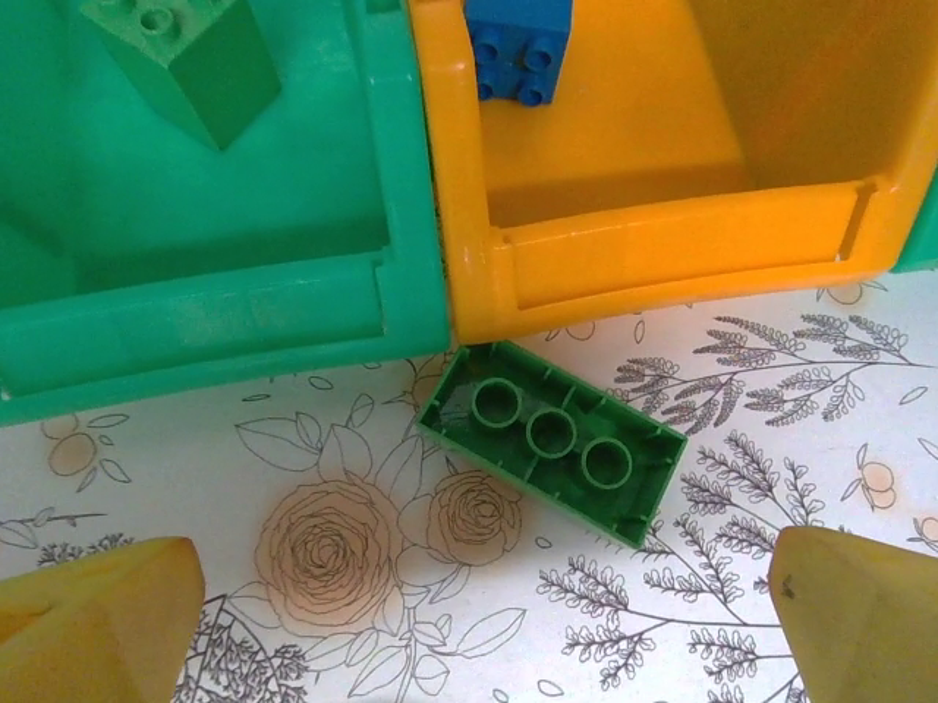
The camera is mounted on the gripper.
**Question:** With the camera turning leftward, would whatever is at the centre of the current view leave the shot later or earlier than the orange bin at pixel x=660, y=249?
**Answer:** later

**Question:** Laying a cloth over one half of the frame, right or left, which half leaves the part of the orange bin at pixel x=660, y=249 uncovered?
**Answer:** left

